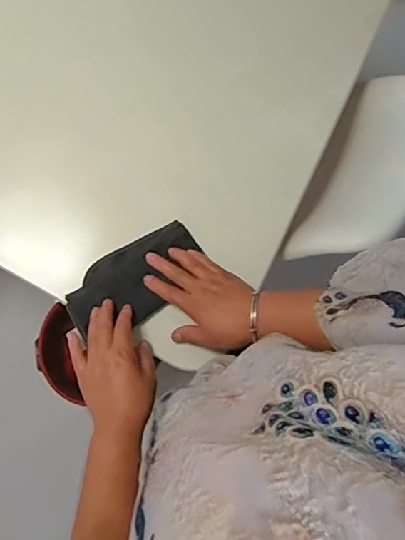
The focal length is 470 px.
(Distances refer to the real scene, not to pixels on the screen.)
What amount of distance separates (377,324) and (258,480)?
168 mm

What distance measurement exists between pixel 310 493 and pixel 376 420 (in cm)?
4.8

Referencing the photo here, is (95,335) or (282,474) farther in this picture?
(95,335)

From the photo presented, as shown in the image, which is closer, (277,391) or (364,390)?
(364,390)

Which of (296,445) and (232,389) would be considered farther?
(232,389)

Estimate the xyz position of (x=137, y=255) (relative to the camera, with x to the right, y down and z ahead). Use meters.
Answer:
(-0.091, -0.023, 0.643)

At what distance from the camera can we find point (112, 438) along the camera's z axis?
511 millimetres

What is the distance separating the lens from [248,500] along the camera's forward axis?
275 mm

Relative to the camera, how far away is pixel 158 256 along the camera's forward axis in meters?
0.615

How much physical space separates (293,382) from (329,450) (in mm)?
72

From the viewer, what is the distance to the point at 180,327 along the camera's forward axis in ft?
2.034

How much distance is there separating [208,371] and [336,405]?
0.251m

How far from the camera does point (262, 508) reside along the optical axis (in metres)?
0.269

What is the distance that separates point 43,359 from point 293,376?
2.866ft

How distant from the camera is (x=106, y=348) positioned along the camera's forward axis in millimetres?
564

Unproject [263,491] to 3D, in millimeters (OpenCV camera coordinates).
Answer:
(28, 109, 271)

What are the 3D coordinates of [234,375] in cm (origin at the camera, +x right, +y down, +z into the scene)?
(2.5, 8.8, 44.3)

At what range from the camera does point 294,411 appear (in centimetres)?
29.9

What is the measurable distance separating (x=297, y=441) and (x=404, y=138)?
1.729 ft

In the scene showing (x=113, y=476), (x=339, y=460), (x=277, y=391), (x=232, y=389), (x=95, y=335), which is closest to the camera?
(x=339, y=460)

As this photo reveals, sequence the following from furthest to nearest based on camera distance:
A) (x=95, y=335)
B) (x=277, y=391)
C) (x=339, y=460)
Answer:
(x=95, y=335) → (x=277, y=391) → (x=339, y=460)

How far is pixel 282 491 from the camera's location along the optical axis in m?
0.264

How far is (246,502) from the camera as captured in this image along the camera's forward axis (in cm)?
27.6
